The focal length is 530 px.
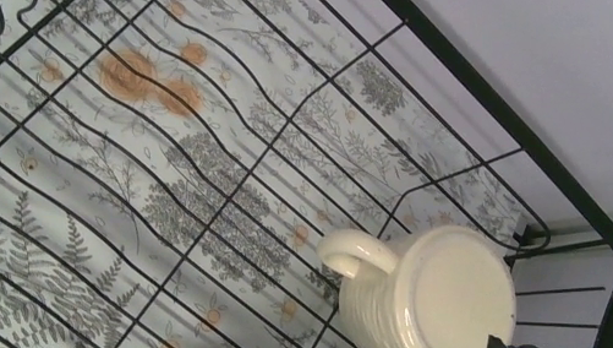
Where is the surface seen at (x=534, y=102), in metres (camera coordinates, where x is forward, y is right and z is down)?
(0.436, 0.186, -0.058)

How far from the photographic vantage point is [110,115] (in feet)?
1.22

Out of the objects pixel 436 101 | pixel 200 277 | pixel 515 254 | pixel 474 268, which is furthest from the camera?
pixel 515 254

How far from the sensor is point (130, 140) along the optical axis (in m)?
0.38

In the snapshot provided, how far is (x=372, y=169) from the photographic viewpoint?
0.47 m

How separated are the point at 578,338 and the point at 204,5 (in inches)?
15.56

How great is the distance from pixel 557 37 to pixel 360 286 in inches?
8.80

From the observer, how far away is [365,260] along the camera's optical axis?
1.121 feet

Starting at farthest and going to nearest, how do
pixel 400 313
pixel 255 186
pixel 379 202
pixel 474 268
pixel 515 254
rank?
pixel 515 254 → pixel 379 202 → pixel 255 186 → pixel 474 268 → pixel 400 313

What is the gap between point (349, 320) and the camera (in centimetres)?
38.1

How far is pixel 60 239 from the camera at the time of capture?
0.34 m

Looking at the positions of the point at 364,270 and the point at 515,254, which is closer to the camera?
the point at 364,270

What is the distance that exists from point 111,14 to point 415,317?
0.994 feet

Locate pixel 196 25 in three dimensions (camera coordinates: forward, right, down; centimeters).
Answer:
(41.8, -8.8, -11.8)

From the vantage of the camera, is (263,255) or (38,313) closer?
(38,313)

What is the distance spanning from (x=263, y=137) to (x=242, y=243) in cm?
8.7

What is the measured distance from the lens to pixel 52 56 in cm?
36.1

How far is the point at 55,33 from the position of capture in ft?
1.20

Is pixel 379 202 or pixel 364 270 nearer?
pixel 364 270

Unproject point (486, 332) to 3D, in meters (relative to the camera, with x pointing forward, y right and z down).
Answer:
(0.346, 0.118, 0.105)

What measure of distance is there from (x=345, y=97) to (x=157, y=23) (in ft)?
0.53

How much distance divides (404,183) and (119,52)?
266 mm

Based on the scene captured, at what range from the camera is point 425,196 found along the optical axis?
0.49m
